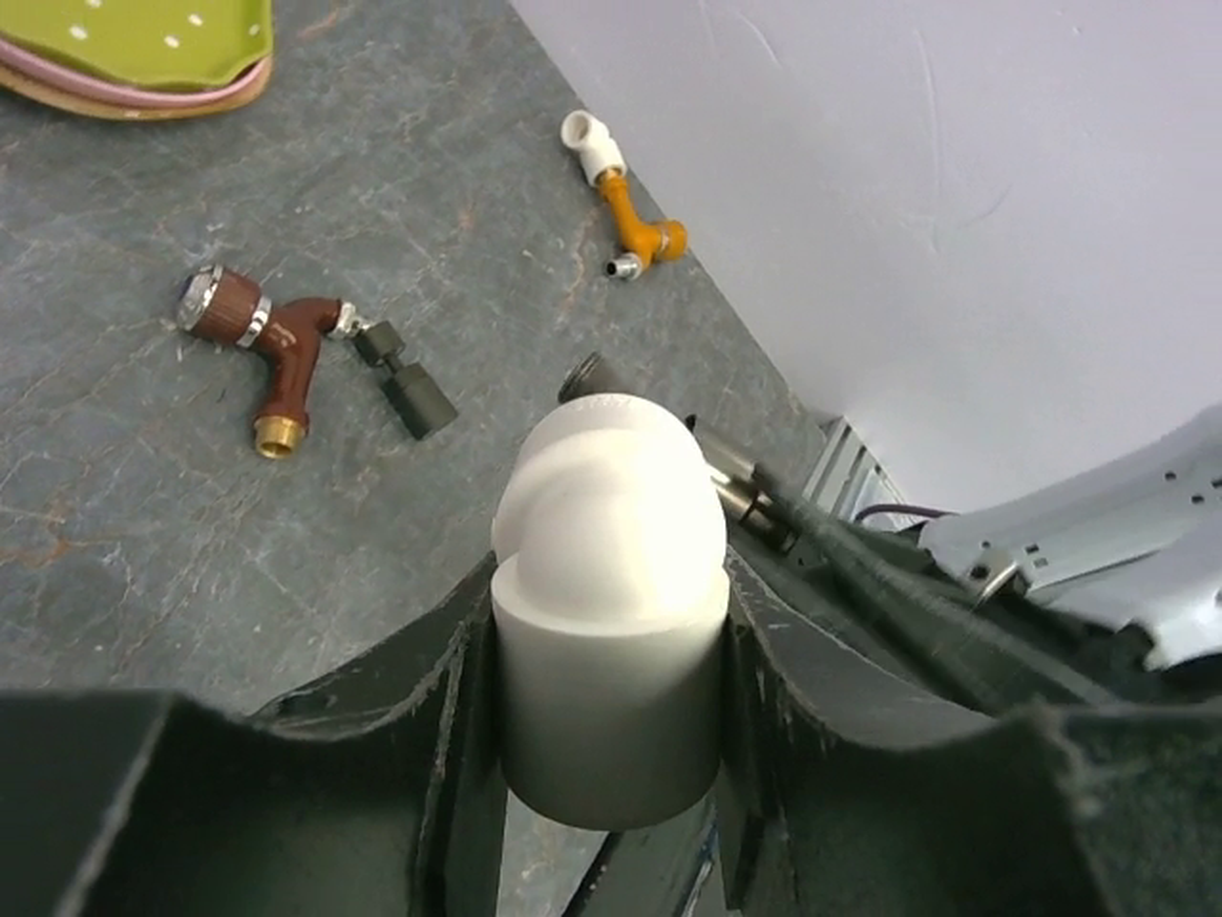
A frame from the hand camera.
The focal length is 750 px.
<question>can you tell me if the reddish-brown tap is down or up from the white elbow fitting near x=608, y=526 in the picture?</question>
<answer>up</answer>
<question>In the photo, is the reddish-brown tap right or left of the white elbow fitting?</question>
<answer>left</answer>
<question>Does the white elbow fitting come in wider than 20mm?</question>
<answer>yes</answer>
